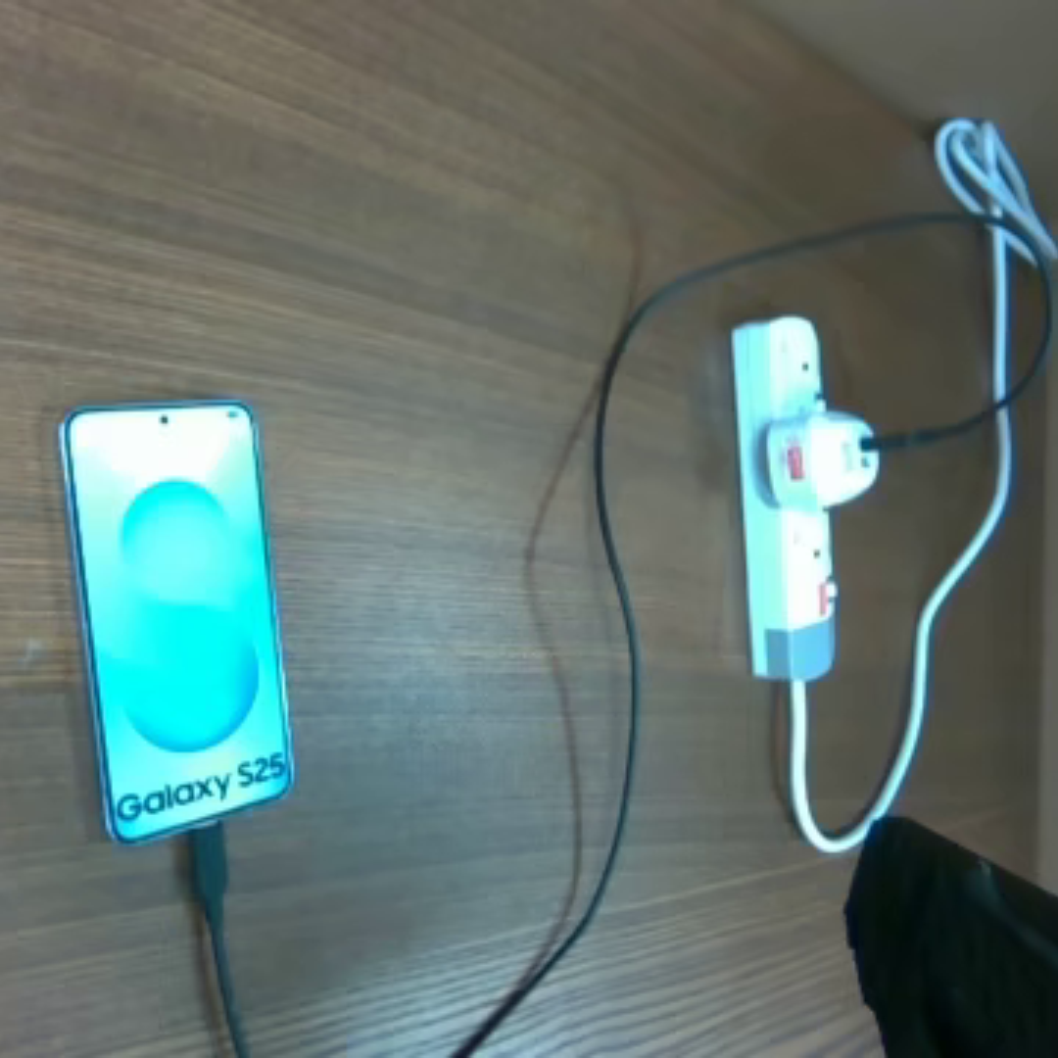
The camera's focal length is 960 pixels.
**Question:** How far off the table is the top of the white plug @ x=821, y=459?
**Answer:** 60 mm

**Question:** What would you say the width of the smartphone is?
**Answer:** 69 mm

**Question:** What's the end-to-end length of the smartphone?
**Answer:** 145 mm

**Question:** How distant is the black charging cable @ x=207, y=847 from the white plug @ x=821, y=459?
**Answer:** 366 mm

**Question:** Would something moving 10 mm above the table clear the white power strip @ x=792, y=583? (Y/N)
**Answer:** N

